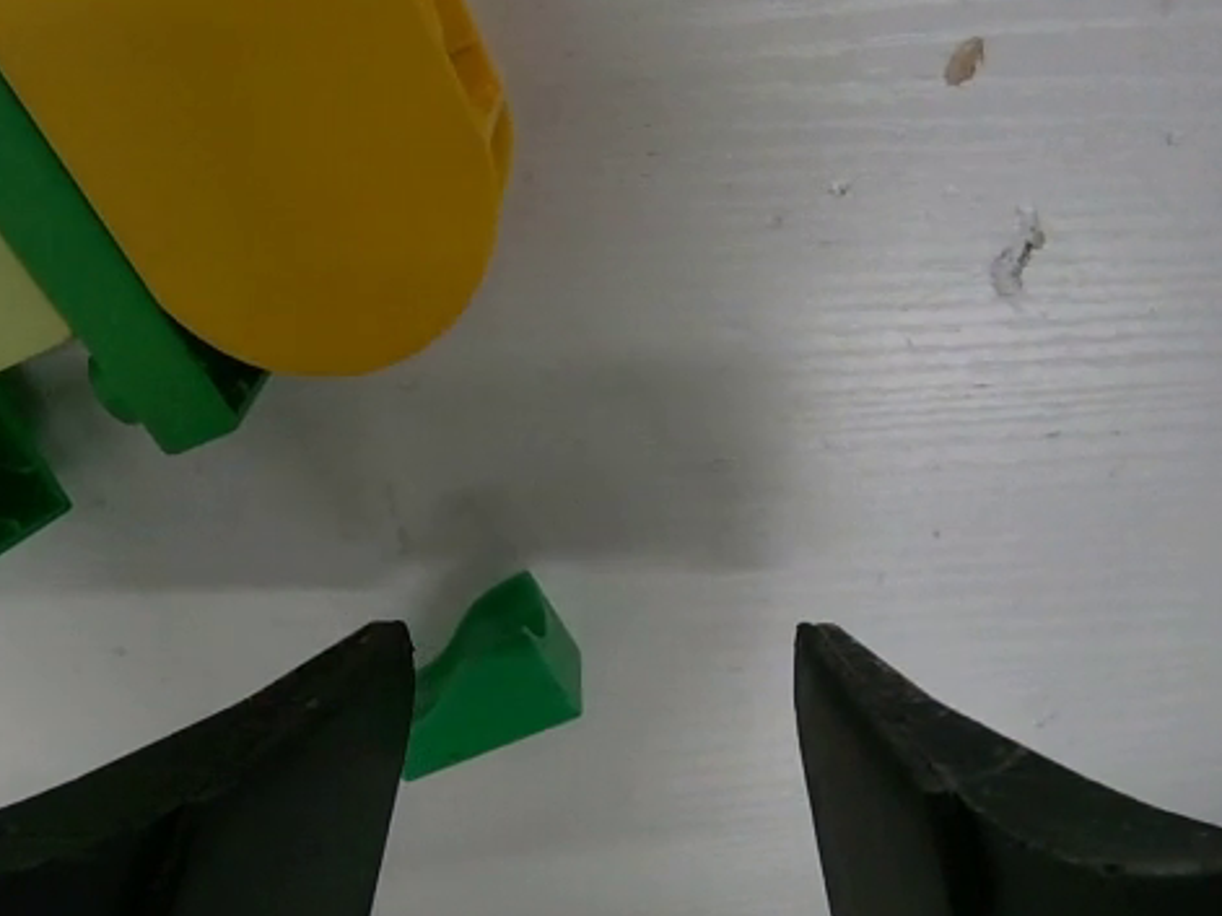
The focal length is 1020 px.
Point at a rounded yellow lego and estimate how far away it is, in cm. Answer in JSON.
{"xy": [255, 79], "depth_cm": 9.3}
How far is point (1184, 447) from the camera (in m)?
0.156
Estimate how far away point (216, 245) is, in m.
0.101
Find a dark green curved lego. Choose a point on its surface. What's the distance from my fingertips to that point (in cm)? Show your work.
Where the fingertips would meet: pixel (595, 647), depth ≈ 14.9 cm
Dark green curved lego: pixel (504, 683), depth ≈ 15.4 cm
Forward = object depth - fingertip depth = 15.4 - 14.9 = 0.5 cm
Right of the fingertips ≈ -1.4 cm
Down from the fingertips ≈ 0.6 cm
Straight-line distance = √(forward² + right² + down²) = √(0.5² + (-1.4)² + 0.6²) = 1.6 cm
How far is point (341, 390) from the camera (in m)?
0.144
